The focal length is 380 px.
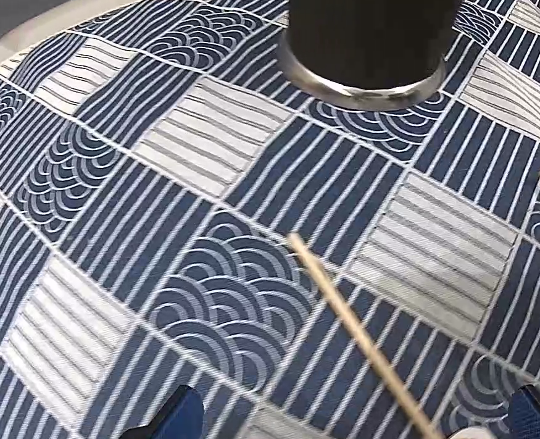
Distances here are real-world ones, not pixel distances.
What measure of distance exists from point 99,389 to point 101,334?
0.028 m

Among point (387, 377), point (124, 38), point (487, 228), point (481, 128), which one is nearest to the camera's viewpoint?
point (387, 377)

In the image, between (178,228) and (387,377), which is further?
(178,228)

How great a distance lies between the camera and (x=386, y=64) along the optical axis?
0.660 ft

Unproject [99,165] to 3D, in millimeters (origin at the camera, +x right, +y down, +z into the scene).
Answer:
(-111, -38, 228)

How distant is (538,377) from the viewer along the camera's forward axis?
0.146 meters

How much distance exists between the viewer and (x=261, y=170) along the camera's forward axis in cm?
21.0

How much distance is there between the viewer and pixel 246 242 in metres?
0.193

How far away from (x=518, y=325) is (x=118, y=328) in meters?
0.208

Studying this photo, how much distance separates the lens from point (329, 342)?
0.168 m

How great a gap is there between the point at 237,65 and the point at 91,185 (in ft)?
0.404

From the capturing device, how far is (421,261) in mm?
180

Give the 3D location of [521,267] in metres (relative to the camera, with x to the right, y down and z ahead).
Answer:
(0.135, 0.022, 0.173)

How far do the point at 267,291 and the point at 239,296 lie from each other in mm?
14

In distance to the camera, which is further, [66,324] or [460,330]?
[66,324]

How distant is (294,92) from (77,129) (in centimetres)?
15.3

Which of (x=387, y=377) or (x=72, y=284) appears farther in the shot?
(x=72, y=284)

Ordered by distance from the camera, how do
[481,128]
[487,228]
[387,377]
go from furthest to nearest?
[481,128] → [487,228] → [387,377]

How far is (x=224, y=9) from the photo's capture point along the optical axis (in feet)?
0.940

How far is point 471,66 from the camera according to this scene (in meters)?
0.239

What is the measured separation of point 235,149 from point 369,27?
100 mm

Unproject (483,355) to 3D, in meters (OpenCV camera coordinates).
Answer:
(0.103, 0.065, 0.156)

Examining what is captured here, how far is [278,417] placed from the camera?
0.156 m
